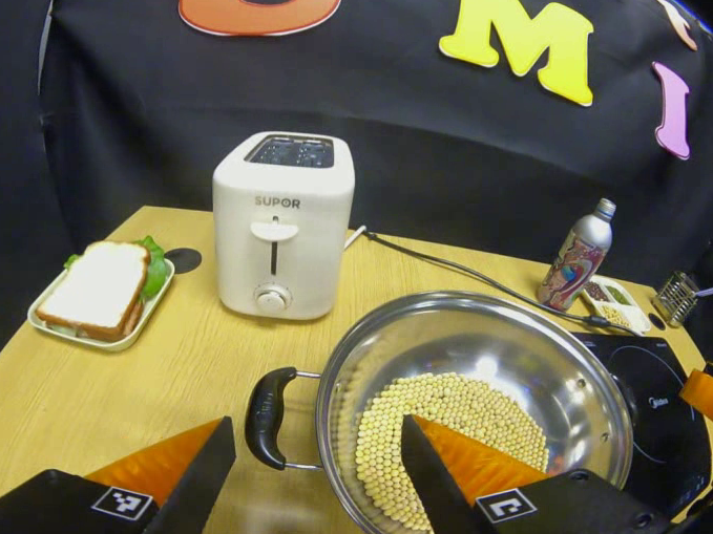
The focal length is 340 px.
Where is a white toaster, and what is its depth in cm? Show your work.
Location: (286, 172)
Endpoints: (214, 218), (346, 230)
Apparent size = sqrt((346 - 214)^2 + (230 - 218)^2) = 133 px
Real size: about 10.9 cm
Depth = focal length * real size / apparent size = 340 * 10.9 / 133 = 27.9 cm
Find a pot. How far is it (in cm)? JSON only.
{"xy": [440, 333], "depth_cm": 28.1}
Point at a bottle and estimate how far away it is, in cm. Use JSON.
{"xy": [580, 256], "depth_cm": 35.1}
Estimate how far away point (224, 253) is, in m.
0.281
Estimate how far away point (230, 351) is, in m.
0.280
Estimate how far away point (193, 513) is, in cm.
8.1
